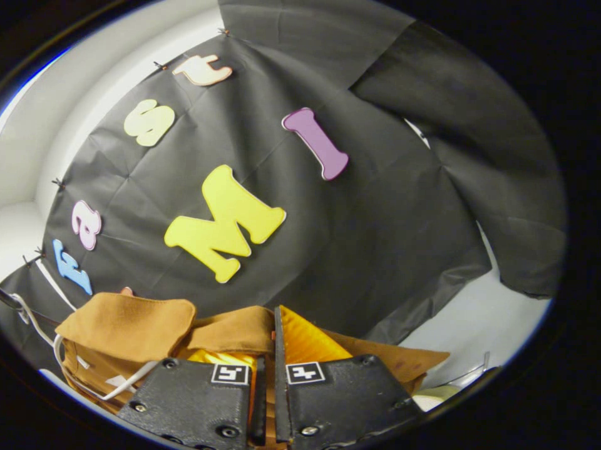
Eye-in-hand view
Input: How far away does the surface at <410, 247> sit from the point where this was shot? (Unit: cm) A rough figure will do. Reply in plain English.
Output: From the viewpoint of this photo, the surface at <410, 247> is 82 cm away.
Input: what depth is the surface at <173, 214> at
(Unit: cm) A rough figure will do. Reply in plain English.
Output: Relative to the camera, the surface at <173, 214> sits at a depth of 54 cm.
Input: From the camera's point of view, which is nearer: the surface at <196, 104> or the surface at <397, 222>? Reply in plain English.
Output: Between the surface at <397, 222> and the surface at <196, 104>, the nearer to the camera turns out to be the surface at <196, 104>.
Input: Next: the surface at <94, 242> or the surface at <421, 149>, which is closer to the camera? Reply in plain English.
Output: Of the surface at <94, 242> and the surface at <421, 149>, the camera is closer to the surface at <94, 242>.
